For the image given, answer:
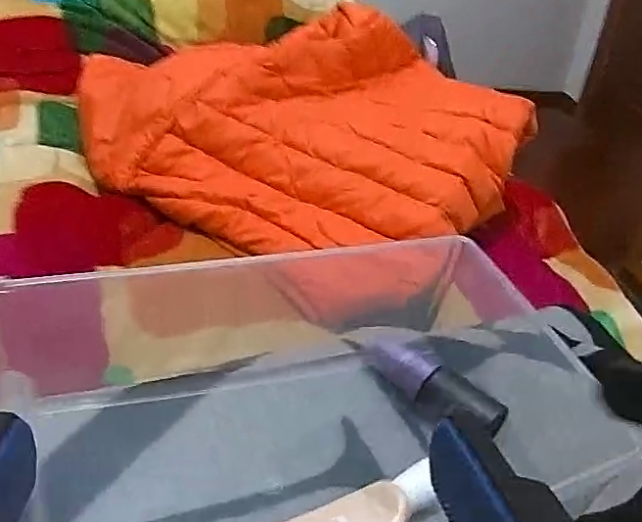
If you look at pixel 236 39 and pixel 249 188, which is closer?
pixel 249 188

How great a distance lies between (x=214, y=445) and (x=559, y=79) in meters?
2.53

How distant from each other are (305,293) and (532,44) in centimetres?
227.1

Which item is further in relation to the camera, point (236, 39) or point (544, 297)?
point (236, 39)

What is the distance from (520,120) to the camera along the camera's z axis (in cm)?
60.9

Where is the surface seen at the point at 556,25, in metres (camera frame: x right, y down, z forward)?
(0.980, -0.936, 2.181)

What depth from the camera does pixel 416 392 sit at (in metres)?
0.32

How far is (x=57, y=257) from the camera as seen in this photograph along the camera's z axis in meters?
0.46

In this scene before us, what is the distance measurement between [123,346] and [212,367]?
5.2 cm

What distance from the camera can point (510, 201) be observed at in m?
0.76

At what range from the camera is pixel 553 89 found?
2.41 metres

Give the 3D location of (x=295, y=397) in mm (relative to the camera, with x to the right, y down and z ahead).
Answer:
(-13, 72, 314)

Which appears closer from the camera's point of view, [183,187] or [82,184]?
[183,187]

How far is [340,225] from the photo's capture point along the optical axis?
1.795 ft

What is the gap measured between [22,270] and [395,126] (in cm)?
39.0

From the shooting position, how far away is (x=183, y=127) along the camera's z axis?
57.2cm

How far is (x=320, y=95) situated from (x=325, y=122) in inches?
2.96

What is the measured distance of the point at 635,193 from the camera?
2.05 m

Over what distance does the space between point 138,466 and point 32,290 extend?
96 mm

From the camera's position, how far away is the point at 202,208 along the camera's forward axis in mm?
527

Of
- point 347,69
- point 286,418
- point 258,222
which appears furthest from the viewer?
point 347,69

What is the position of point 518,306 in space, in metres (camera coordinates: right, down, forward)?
(0.100, 0.022, 0.292)

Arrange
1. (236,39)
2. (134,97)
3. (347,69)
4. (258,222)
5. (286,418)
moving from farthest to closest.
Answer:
(236,39), (347,69), (134,97), (258,222), (286,418)
